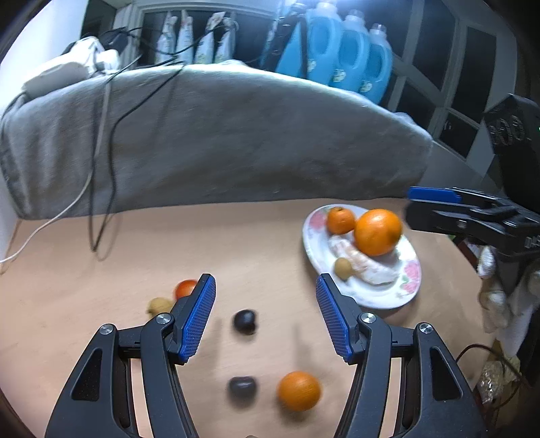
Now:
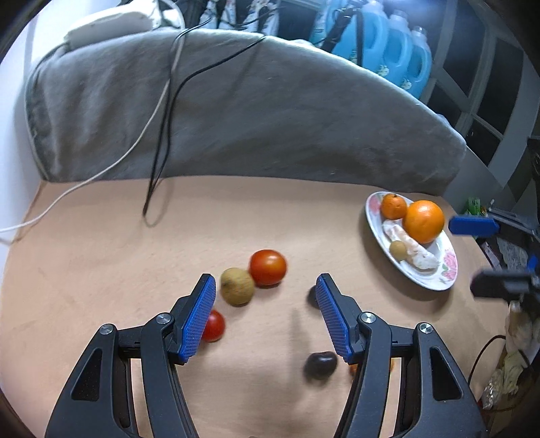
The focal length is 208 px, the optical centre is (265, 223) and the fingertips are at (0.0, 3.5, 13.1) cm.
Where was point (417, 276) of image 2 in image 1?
[369, 293]
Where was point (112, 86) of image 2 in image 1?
[60, 135]
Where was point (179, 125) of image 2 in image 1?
[118, 165]
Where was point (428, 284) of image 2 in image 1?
[379, 302]
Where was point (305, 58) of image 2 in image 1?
[223, 82]
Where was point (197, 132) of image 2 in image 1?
[134, 170]
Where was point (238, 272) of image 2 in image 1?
[161, 301]
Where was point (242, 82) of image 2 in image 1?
[166, 118]
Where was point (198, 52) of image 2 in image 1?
[123, 96]
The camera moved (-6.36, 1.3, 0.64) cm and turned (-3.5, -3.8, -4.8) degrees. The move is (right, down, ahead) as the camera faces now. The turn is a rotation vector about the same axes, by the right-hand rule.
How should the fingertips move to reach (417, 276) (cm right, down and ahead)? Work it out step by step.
Same point in image 1: (369, 293)
Lens distortion: too large to triangulate
Estimated depth ≈ 21.1 cm
Right of the camera ≈ 19.8 cm
Down from the camera ≈ 6.9 cm
Offset = (right, down, depth) - fingertips = (19.8, 6.9, 21.1) - (0.0, 3.5, 13.1) = (19.8, 3.4, 8.0) cm
Between the fingers? no
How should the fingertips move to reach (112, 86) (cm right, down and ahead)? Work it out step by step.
Same point in image 1: (60, 135)
Lens distortion: too large to triangulate
Estimated depth ≈ 14.0 cm
Right of the camera ≈ -16.6 cm
Down from the camera ≈ -14.9 cm
Offset = (right, down, depth) - fingertips = (-16.6, -14.9, 14.0) - (0.0, 3.5, 13.1) = (-16.6, -18.4, 0.9) cm
Between the fingers? no
